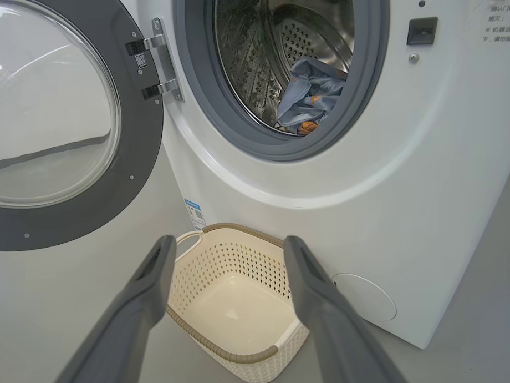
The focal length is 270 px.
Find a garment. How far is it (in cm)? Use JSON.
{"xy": [316, 86], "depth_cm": 40.6}
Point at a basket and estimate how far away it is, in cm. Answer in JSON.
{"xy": [229, 304], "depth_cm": 56.4}
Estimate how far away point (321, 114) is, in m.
0.395
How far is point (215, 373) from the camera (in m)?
0.449
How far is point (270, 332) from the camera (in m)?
0.493
